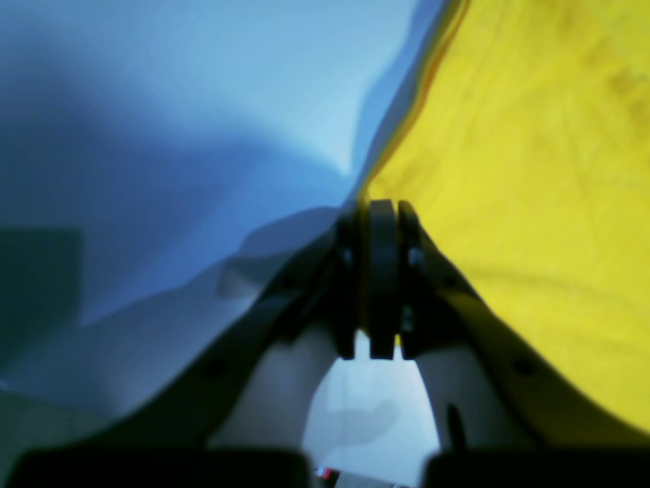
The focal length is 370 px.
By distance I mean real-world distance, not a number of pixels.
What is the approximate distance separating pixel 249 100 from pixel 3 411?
4.37 inches

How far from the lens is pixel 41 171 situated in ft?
0.35

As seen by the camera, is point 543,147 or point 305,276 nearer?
point 305,276

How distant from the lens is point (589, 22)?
125mm

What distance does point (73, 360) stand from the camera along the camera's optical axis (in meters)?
0.11

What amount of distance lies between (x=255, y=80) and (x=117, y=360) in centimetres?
9.1

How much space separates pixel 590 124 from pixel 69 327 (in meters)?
0.19

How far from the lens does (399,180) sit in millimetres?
121

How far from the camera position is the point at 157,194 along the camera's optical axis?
0.11 metres

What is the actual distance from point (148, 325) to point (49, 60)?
0.246 feet

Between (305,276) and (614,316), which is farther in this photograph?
(614,316)

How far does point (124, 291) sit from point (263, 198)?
0.155 feet

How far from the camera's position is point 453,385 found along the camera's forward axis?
0.07 m

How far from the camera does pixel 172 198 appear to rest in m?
0.11

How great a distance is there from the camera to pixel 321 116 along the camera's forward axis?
114 mm

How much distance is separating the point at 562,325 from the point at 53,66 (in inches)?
7.40

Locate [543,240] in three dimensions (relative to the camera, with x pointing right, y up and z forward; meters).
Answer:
(0.084, 0.001, 0.132)

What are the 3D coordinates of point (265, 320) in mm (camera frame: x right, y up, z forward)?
(-12, -15, 75)

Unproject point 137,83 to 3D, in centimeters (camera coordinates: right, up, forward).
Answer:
(-5.0, 4.4, 10.7)

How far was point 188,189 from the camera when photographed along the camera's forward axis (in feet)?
0.37
